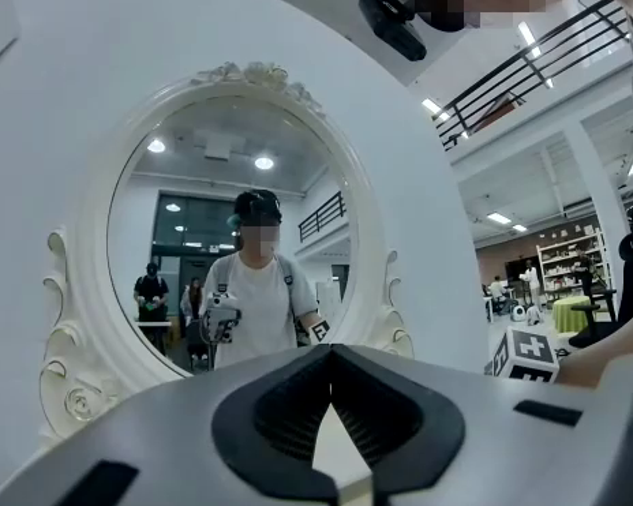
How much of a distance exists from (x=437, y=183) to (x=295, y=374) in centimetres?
81.8

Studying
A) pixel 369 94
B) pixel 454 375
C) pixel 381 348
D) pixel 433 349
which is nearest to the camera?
pixel 454 375

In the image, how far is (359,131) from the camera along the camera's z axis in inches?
20.57

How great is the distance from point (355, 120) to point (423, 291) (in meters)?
0.522

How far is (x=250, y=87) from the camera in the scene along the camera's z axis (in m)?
0.368

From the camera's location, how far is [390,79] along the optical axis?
802 mm

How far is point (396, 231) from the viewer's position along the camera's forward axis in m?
0.489

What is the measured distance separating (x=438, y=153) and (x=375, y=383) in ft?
3.314

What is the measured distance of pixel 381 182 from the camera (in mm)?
509

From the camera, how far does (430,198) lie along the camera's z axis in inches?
24.31

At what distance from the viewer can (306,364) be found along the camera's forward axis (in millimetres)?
89

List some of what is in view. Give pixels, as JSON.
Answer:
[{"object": "mirror", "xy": [233, 261]}]

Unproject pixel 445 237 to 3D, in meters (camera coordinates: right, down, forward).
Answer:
(0.427, -0.046, 0.608)

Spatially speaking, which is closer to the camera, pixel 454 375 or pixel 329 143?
pixel 454 375

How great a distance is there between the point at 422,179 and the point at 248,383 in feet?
2.422

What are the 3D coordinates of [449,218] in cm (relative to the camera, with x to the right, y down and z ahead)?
(48.2, -12.0, 65.5)

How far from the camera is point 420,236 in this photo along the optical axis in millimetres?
537

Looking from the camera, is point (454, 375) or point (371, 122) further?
point (371, 122)
